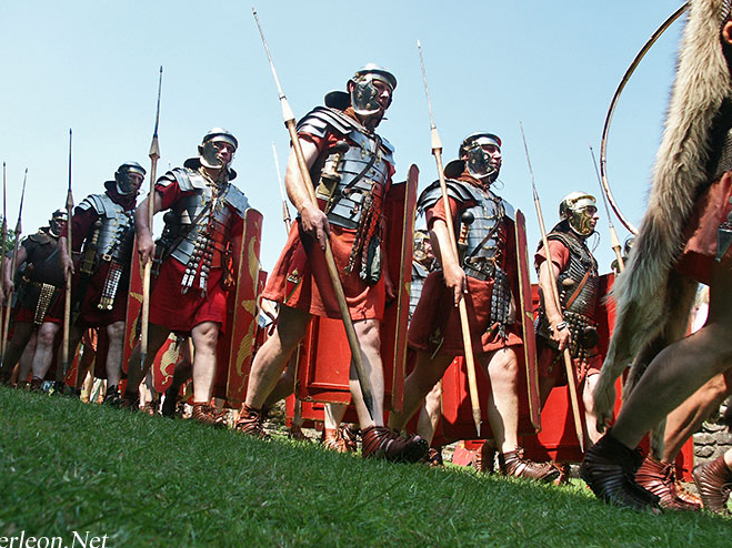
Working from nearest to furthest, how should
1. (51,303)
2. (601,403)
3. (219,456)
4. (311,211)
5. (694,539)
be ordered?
(694,539) → (219,456) → (601,403) → (311,211) → (51,303)

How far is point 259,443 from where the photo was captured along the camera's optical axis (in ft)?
10.8

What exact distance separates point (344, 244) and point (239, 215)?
6.36 feet

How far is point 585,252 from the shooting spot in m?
6.53

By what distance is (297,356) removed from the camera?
5437mm

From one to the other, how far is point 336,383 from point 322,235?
197 cm

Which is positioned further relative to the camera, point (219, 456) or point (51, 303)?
point (51, 303)

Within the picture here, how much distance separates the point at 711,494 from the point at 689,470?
10.2 ft

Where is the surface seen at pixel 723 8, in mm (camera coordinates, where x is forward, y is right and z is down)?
(2711, 1295, -964)

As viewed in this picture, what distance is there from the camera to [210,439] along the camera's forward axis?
3.08 meters

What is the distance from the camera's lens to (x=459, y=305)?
4.60 metres

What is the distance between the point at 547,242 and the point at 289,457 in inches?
153

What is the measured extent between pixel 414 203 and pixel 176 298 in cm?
201

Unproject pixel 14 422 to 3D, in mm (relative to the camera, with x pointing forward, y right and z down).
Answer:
(2386, -1127, 476)

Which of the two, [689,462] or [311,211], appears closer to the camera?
[311,211]

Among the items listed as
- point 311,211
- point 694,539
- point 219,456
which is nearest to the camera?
point 694,539

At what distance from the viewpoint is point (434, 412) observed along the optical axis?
237 inches

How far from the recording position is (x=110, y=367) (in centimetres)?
648

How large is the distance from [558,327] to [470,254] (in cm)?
89

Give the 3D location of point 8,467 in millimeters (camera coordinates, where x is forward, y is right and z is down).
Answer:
(1523, -733, 397)

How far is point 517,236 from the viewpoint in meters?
5.44

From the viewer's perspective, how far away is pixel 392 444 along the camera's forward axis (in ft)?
11.4

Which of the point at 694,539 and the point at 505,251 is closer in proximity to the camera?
the point at 694,539
